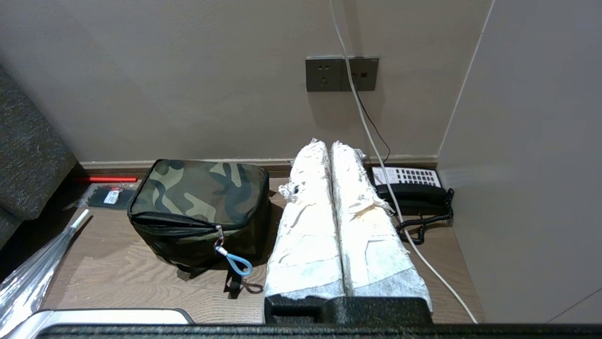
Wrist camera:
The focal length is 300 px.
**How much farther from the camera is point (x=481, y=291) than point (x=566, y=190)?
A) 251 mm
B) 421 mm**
A

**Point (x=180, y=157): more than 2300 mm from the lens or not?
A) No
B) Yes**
A

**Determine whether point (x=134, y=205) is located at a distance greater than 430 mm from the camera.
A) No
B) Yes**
B

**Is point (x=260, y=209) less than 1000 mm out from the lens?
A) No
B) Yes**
B

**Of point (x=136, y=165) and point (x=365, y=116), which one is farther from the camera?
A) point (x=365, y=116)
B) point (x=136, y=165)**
B

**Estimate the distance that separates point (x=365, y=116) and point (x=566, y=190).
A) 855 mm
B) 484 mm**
B

